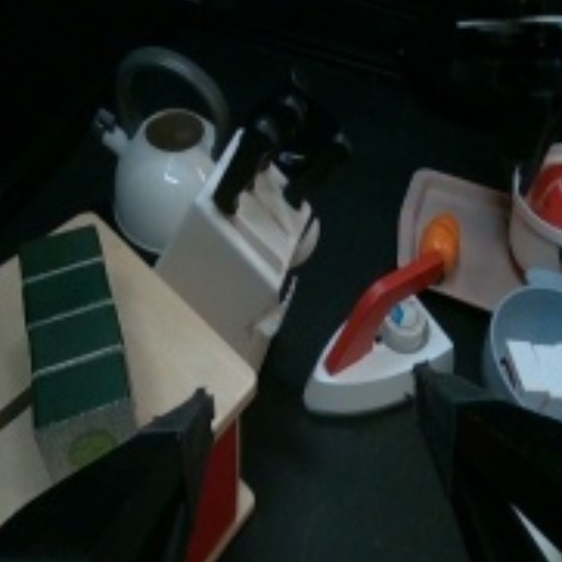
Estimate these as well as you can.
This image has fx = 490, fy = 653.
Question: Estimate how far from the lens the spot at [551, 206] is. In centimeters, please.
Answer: 50.2 centimeters

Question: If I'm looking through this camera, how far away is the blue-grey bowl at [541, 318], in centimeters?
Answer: 45.3 centimeters

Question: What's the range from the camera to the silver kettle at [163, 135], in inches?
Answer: 19.1 inches

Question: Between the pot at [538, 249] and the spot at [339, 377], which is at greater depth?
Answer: the pot at [538, 249]

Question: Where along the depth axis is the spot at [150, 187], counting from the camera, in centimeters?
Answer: 46.9 centimeters

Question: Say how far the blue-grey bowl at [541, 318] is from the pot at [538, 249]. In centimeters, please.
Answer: 6.5 centimeters

